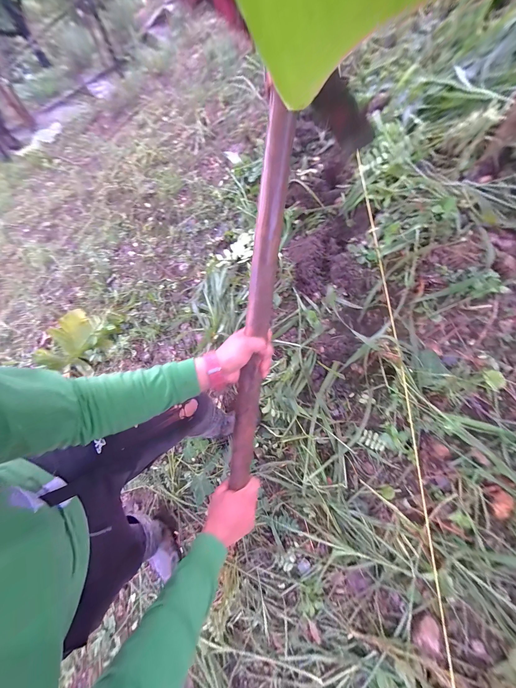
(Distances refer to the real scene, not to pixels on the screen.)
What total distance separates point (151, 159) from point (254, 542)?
2.45m

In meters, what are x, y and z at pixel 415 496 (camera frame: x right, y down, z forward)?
(0.466, 0.452, 0.718)

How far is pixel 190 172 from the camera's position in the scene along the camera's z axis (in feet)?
5.17

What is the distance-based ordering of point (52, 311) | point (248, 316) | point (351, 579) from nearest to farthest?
point (248, 316) < point (351, 579) < point (52, 311)

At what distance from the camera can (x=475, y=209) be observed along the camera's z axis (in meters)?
0.82

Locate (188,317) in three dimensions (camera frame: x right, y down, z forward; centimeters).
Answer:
(-35.8, -13.5, 124.7)

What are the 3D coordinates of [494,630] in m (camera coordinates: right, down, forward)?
(0.588, 0.712, 0.603)

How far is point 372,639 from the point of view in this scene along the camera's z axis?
2.253ft

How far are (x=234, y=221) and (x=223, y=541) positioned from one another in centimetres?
132.6

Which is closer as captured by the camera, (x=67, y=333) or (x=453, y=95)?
(x=453, y=95)

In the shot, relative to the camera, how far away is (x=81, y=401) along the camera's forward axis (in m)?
0.35

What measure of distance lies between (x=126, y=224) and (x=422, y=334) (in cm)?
201.3

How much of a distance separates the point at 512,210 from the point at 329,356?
74.4cm

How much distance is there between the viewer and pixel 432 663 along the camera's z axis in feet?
2.02

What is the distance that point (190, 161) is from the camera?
1671mm

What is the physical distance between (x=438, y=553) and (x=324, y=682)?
513 mm

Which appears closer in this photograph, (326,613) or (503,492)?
(503,492)

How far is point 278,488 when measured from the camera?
2.811 ft

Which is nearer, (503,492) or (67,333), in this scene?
(503,492)

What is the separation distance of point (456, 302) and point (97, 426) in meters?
1.00

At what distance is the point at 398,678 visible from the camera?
0.64m

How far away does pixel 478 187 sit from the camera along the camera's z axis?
2.668 feet

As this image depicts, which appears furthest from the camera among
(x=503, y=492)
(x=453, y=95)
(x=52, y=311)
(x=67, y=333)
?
(x=52, y=311)
